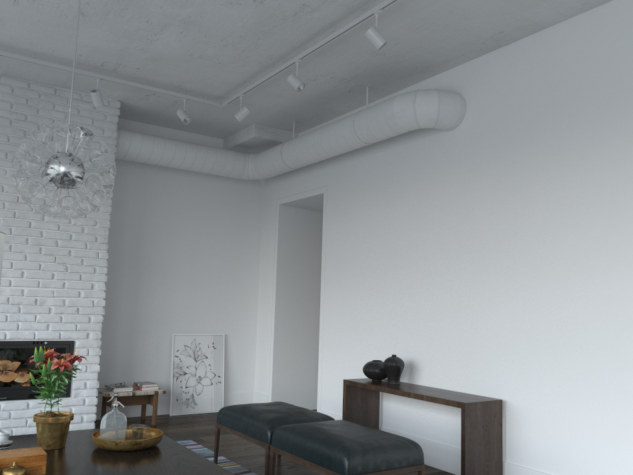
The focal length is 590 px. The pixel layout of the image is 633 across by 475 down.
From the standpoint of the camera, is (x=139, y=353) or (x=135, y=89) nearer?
(x=135, y=89)

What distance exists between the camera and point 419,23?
4161 mm

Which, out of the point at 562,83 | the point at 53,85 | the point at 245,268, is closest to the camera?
the point at 562,83

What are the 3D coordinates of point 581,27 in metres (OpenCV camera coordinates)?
(1.77, -1.41, 3.94)

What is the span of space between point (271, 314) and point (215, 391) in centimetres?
109

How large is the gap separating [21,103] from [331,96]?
2.86 meters

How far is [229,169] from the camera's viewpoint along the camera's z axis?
673 centimetres

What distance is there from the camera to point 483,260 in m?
4.44

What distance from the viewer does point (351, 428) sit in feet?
12.1

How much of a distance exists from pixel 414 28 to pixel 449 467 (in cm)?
328

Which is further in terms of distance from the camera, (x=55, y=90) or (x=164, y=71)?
(x=55, y=90)

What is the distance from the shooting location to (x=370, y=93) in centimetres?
552

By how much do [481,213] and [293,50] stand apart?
6.37 feet

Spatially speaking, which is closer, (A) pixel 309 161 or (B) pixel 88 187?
(B) pixel 88 187

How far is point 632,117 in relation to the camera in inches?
141

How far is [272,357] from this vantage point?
690cm

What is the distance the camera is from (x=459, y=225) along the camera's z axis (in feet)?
15.3

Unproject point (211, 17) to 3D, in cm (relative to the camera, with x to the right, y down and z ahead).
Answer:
(-74, -155, 417)

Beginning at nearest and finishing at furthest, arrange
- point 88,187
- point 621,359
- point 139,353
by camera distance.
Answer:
point 88,187 < point 621,359 < point 139,353

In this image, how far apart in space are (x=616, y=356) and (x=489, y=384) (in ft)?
3.27

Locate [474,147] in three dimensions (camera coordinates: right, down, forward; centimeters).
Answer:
(124, -70, 462)

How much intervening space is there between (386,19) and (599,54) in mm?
1414

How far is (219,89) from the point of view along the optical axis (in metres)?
5.55
